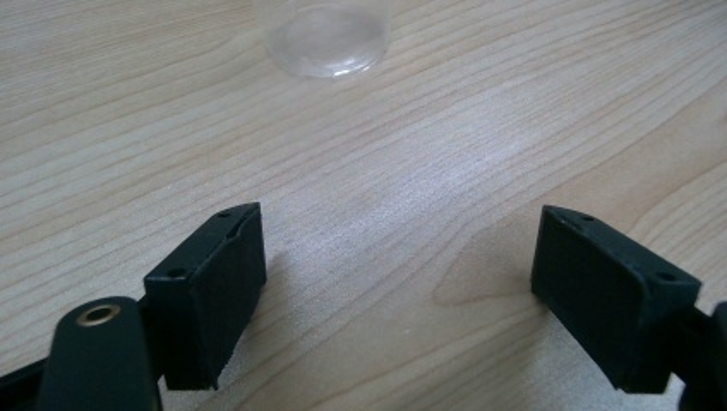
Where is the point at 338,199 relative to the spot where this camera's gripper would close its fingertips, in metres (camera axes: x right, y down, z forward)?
(-0.017, -0.009, 0.001)

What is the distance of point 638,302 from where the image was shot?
2.37 inches

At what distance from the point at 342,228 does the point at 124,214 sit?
0.217 ft

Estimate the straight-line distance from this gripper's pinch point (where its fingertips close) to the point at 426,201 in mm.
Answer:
13

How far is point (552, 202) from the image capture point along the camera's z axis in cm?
11.5

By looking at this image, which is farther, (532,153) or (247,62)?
(247,62)

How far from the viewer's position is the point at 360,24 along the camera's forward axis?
0.127 meters

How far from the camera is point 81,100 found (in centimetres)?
13.4

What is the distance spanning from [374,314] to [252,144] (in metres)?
0.069

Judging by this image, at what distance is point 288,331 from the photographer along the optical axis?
0.314 feet

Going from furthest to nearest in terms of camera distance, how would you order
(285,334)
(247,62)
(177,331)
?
(247,62) → (285,334) → (177,331)

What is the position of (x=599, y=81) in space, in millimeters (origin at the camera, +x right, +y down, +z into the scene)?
(90, -48, 141)

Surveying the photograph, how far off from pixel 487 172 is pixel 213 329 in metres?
0.092

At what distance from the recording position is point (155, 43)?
0.490ft

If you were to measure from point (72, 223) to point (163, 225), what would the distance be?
27 mm

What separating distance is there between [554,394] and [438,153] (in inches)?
2.96

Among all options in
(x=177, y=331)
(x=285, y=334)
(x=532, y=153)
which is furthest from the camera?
(x=532, y=153)

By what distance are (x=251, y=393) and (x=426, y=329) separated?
4.6 centimetres

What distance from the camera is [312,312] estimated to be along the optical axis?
0.322 ft

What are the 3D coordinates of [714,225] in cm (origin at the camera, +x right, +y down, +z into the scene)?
(10.6, 0.6, 11.2)

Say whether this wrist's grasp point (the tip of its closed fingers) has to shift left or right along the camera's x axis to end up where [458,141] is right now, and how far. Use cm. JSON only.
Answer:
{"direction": "right", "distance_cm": 2.3}

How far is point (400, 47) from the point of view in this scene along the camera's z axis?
0.490 ft

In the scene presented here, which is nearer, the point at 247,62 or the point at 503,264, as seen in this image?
the point at 503,264

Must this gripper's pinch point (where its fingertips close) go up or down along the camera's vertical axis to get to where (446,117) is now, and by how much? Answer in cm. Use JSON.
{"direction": "up", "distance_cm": 3.9}

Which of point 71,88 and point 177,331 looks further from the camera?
point 71,88

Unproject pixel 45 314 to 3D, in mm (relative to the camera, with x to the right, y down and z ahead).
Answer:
(-84, 29, 97)

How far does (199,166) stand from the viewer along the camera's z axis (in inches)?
4.74
